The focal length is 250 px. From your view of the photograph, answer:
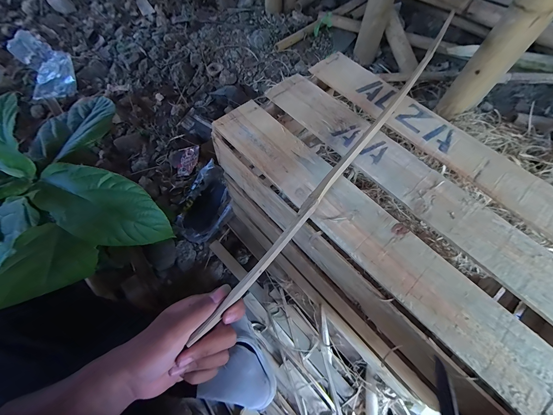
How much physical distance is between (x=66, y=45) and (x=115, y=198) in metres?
1.122

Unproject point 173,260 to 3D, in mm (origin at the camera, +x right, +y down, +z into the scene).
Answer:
(-287, 149, 691)

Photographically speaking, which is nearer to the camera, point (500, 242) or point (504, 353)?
point (504, 353)

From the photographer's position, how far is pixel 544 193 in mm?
392

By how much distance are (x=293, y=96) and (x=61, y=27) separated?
128.3cm

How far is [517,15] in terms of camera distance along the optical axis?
568mm

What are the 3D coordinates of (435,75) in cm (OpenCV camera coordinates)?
(68.5, -56.8, 106.0)

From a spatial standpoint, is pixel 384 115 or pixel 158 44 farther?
pixel 158 44

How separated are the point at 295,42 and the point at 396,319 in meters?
1.142

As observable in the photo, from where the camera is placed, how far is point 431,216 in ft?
1.195

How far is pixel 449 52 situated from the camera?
3.325 feet

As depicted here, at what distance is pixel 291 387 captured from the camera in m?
0.568

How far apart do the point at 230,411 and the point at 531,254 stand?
2.114ft

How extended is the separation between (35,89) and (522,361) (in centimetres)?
142.4

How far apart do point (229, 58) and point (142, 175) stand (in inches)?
24.84

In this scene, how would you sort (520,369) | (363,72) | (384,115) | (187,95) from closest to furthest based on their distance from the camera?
(520,369) < (384,115) < (363,72) < (187,95)

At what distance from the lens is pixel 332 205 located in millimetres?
370

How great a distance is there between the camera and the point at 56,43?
1054mm

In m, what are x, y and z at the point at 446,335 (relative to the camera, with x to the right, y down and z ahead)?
(0.204, 0.153, 0.294)

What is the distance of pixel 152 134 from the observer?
2.938 feet

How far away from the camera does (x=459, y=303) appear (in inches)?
12.25

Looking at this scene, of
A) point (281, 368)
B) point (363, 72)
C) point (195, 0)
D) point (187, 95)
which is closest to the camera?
point (363, 72)

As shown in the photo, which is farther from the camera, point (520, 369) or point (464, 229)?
point (464, 229)
